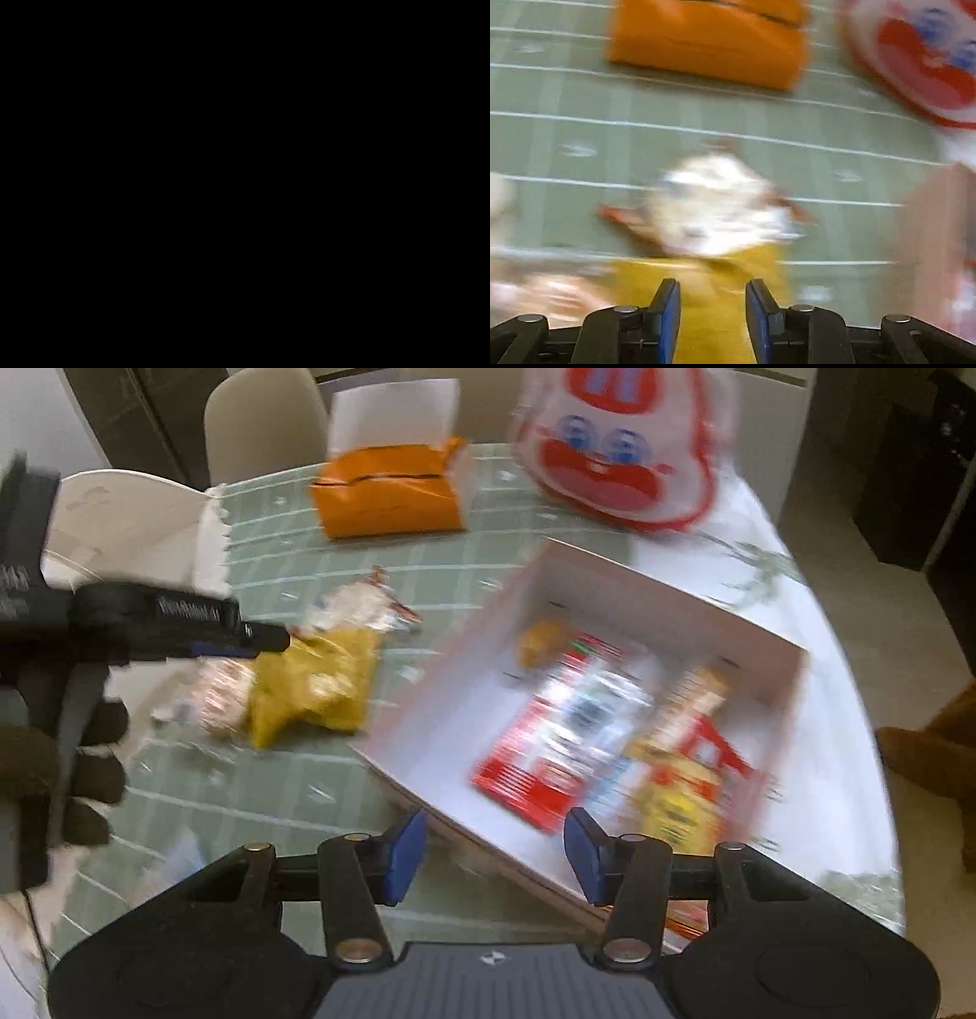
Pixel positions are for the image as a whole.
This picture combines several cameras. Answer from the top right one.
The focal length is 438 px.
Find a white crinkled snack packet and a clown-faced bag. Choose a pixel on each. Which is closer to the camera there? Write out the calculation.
White crinkled snack packet: pixel (716, 208), depth ≈ 25.0 cm
Clown-faced bag: pixel (954, 15), depth ≈ 31.4 cm
Depths: 25.0 < 31.4
Closer: white crinkled snack packet
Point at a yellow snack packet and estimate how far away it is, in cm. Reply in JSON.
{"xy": [705, 324], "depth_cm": 19.2}
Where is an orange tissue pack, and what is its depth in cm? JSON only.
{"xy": [710, 26], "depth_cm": 29.2}
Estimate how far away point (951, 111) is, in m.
0.37
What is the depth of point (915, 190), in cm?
30.5
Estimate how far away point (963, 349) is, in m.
0.07
